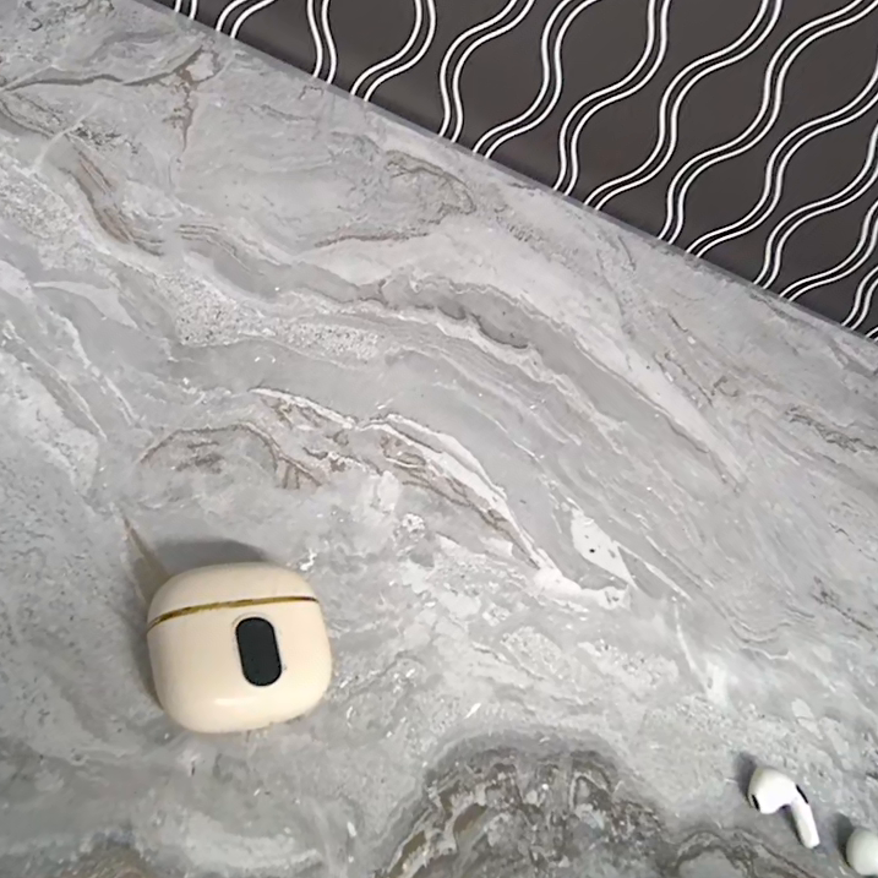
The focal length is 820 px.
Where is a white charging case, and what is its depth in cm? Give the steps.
Position in the image: (238, 644)
Endpoints: (151, 661), (326, 632)
Size in the image = √((326 - 151)² + (661 - 632)²) = 177 px
Physical size ≈ 5.2 cm
Distance from the camera = focal length · physical size / size in the image = 820 · 5.2 / 177 = 24.1 cm
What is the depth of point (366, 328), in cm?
35.6
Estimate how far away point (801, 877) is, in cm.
30.3
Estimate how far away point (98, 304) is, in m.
0.30
